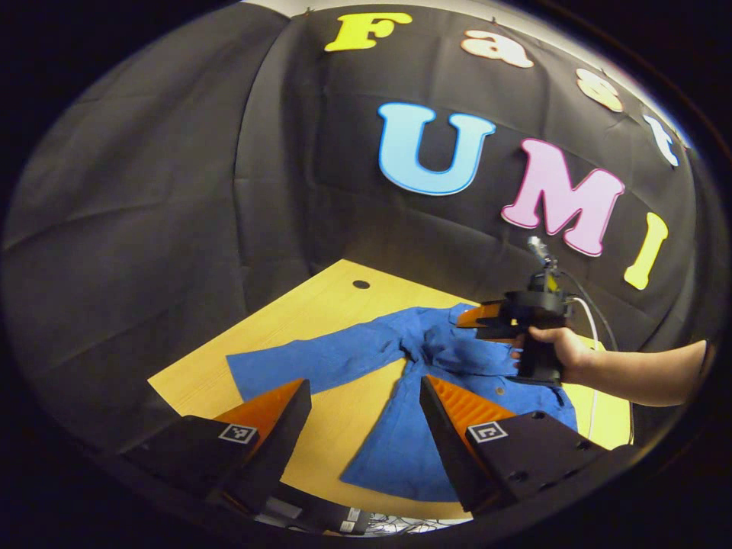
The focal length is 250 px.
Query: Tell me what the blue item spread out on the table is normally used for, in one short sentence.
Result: It is normally worn as clothing.
Query: Tell which is farther away: the blue jacket located at 402,431 or the yellow wooden desk located at 302,313. Reply in plain English.
Result: Given the blue jacket located at 402,431 and the yellow wooden desk located at 302,313, the farther one from the lens is the yellow wooden desk.
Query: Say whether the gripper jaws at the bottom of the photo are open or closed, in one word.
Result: Open
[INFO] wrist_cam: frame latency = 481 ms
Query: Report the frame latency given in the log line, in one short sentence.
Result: The frame latency is 481 ms.
Query: I'm trying to figure out how much farther back point 254,247 is than point 397,117. Any idea? No need to be exact. Reply in plain English.
Result: The additional distance from the camera to point 254,247, beyond point 397,117, is 195 millimetres.
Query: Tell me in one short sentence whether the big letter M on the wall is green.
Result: No, the big letter M is pink.
